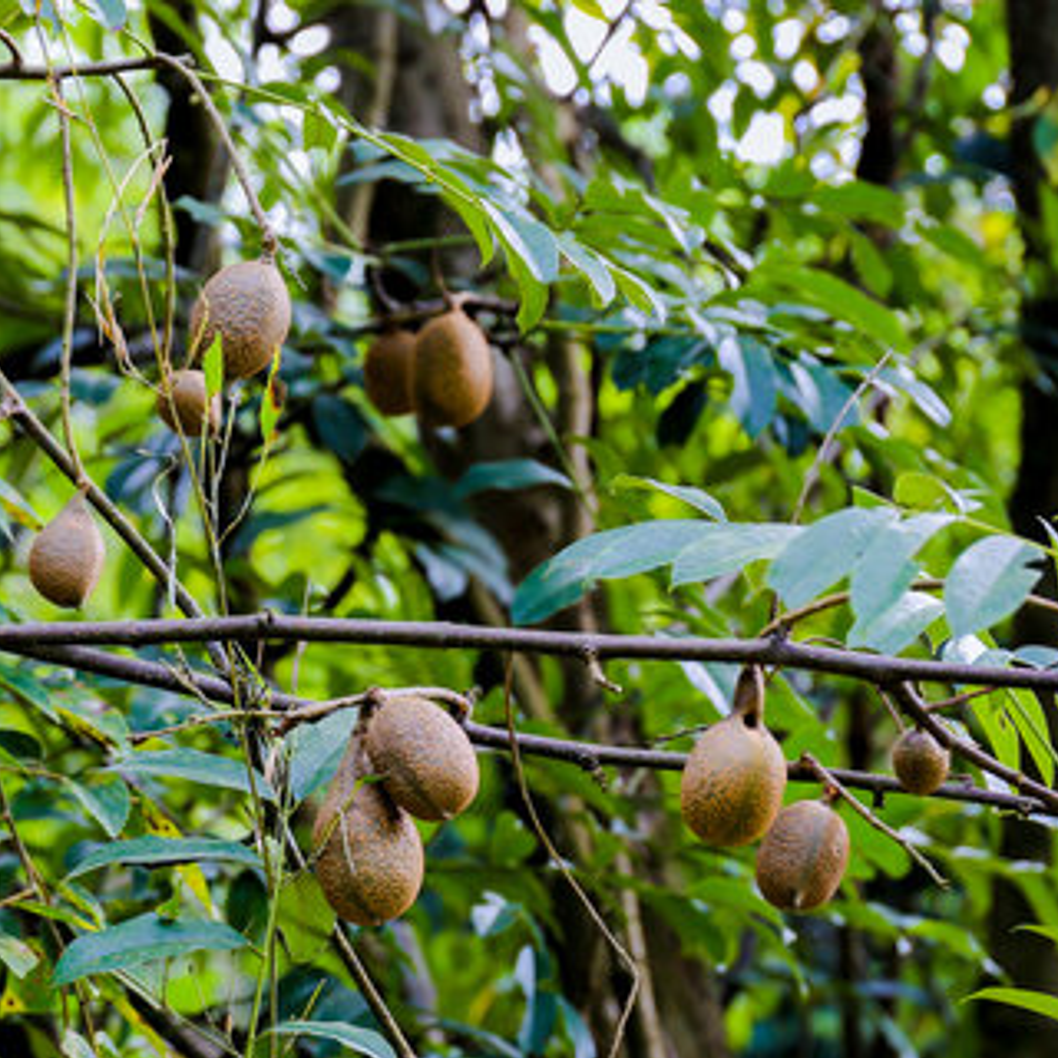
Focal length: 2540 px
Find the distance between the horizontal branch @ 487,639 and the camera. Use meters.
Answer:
0.803 meters
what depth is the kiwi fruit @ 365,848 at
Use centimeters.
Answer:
90.8 centimeters
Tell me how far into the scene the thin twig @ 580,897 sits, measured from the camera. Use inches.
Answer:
39.5 inches
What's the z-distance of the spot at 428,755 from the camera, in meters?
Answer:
0.887 meters
